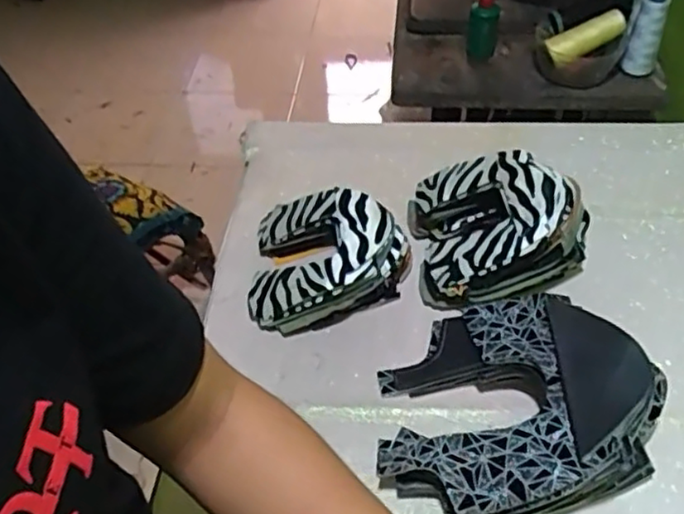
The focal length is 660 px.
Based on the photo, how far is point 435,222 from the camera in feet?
2.390

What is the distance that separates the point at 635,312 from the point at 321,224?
13.18 inches

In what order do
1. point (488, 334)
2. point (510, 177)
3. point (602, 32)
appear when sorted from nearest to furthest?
point (488, 334) < point (510, 177) < point (602, 32)

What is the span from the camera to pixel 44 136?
256 mm

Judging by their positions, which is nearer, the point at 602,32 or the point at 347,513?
the point at 347,513

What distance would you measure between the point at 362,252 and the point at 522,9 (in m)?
0.629

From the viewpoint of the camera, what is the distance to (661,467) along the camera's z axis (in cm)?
54.4

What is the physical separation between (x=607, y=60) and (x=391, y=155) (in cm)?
32.5

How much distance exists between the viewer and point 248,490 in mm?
340

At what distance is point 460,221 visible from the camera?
2.380 ft

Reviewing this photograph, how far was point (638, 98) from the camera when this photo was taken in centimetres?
93.4

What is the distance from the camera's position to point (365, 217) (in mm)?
679

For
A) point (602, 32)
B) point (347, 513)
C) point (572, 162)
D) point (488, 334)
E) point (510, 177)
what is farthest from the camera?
point (602, 32)

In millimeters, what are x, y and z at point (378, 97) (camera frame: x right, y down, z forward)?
(130, -562, 2317)

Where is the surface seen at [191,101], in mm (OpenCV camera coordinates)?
(-539, -557, 2356)

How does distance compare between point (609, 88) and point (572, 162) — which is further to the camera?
point (609, 88)

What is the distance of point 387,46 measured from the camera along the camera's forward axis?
2575 millimetres

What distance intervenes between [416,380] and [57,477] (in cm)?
42.4

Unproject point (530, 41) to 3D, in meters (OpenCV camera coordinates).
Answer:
(0.281, -0.321, 0.982)

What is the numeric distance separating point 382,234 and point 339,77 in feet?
6.728

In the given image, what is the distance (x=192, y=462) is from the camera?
1.138 feet

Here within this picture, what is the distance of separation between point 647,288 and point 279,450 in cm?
49.8

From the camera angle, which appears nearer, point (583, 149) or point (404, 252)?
point (404, 252)
